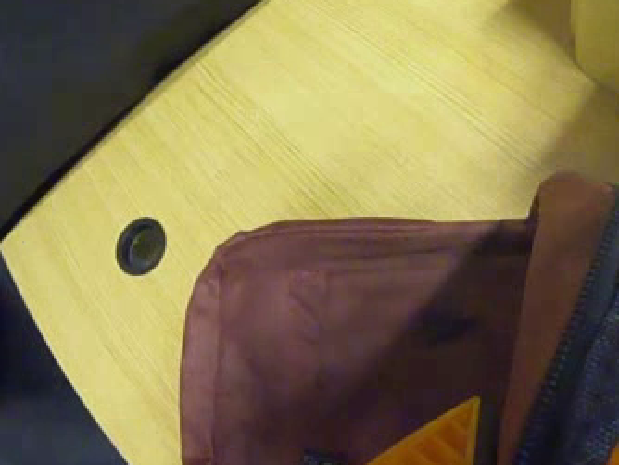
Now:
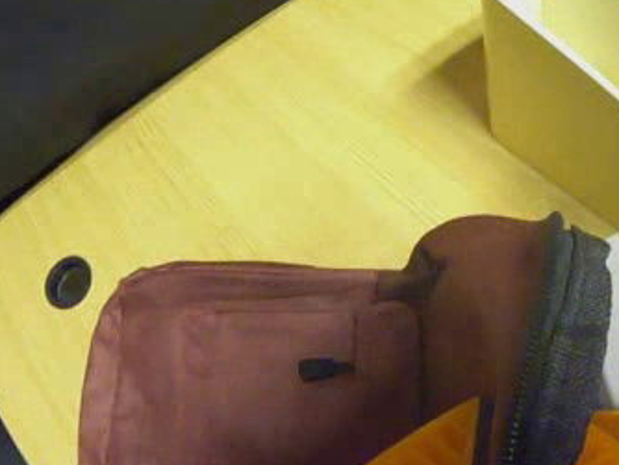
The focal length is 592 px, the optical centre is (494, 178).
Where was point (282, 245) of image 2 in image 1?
[373, 193]
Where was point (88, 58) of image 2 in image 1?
[144, 11]
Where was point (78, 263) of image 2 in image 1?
[150, 225]
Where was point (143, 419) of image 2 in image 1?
[250, 393]
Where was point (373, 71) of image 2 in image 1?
[446, 5]
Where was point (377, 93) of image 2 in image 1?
[453, 28]
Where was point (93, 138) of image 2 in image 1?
[152, 94]
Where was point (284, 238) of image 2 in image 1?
[374, 185]
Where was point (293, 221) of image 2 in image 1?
[382, 167]
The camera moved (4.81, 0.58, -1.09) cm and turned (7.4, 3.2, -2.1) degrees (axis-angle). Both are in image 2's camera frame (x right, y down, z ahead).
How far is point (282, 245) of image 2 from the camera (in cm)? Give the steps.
In image 1: (373, 193)
Lens distortion: too large to triangulate
Estimated depth: about 43.8 cm
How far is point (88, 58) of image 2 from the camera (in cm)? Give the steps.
In image 1: (144, 11)
Lens distortion: too large to triangulate
Estimated depth: about 40.8 cm
